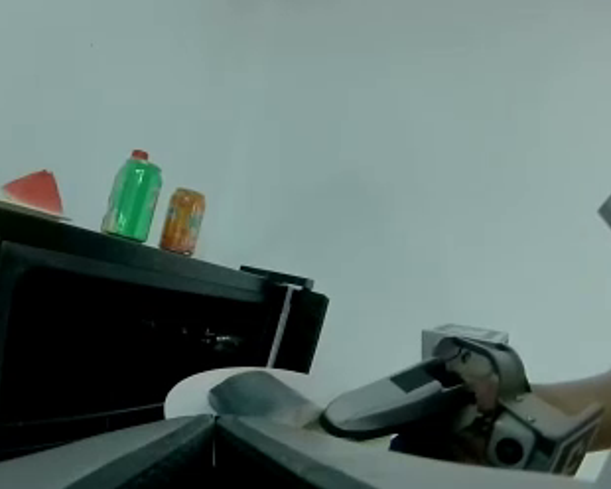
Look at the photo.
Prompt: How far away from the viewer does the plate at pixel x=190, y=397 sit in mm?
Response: 186 millimetres

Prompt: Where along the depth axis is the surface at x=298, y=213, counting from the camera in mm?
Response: 799 millimetres

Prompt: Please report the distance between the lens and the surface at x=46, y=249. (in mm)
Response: 142 millimetres

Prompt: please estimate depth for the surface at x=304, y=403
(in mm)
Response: 194 millimetres

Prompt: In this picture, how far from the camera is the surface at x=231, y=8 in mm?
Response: 810 millimetres

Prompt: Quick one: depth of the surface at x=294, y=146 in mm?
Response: 836 millimetres

